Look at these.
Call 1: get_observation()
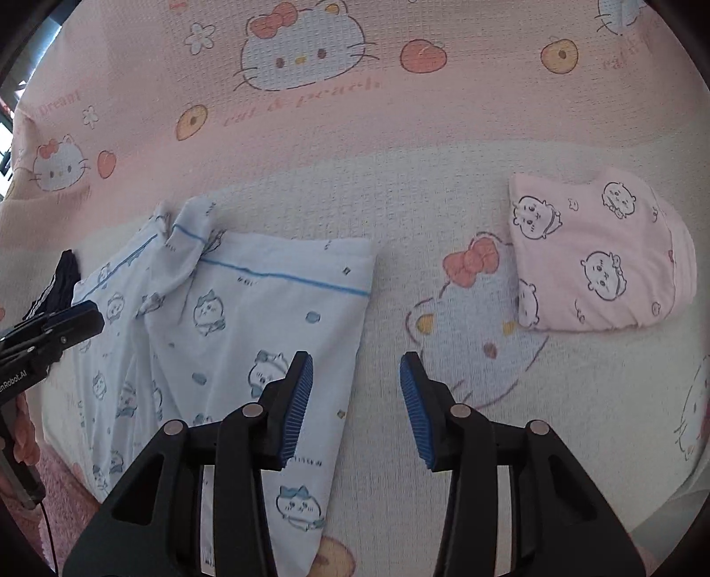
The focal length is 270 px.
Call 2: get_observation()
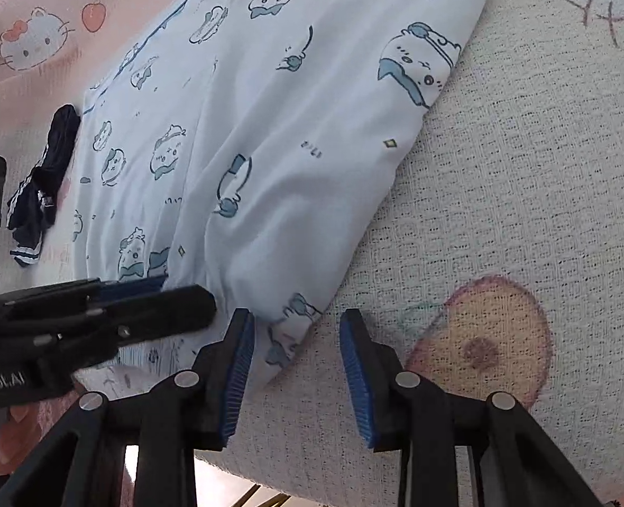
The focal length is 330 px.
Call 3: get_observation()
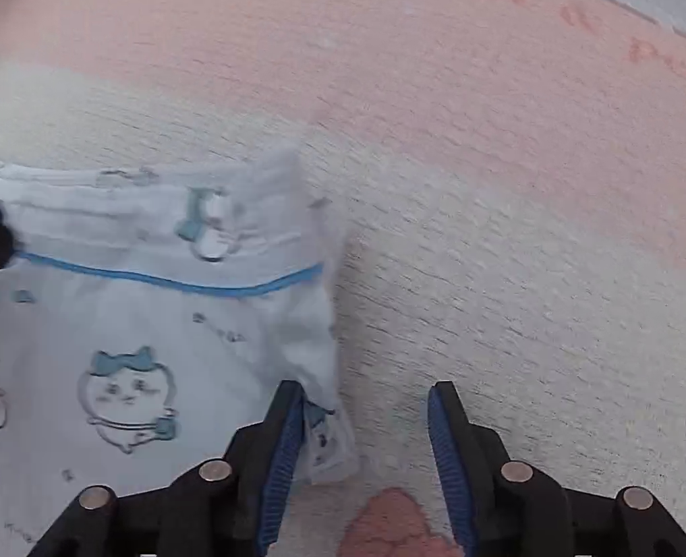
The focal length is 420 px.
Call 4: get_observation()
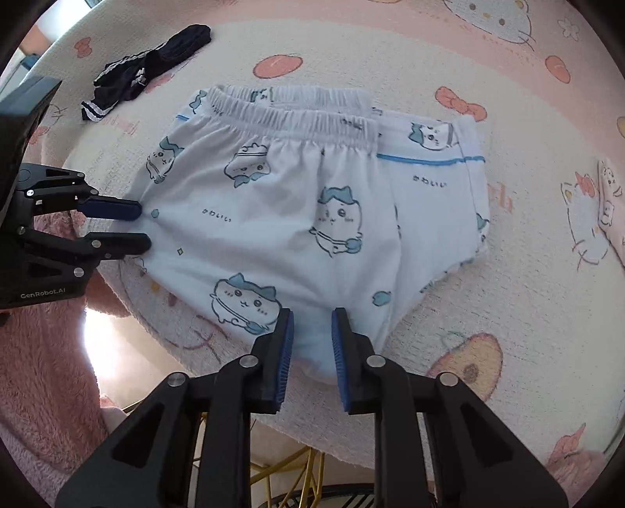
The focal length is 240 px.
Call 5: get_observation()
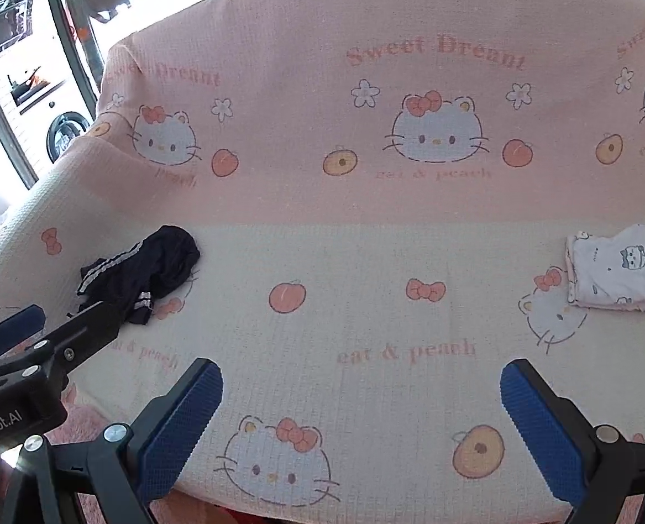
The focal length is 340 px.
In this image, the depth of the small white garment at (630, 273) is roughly 34.2 centimetres.
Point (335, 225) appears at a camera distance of 58.2 centimetres.
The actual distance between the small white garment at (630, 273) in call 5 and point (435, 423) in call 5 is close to 35.9 centimetres.
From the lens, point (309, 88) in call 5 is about 63.5 centimetres away.
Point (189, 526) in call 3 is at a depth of 6.7 centimetres.
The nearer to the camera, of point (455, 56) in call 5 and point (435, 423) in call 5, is point (435, 423) in call 5.
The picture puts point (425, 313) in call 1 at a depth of 18.5 centimetres.
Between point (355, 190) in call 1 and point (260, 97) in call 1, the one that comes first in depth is point (355, 190) in call 1.
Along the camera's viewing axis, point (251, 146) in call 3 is 15.5 centimetres out.
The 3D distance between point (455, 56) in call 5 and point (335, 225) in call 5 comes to 39.9 centimetres.
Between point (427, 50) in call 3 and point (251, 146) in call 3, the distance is 8.8 centimetres.
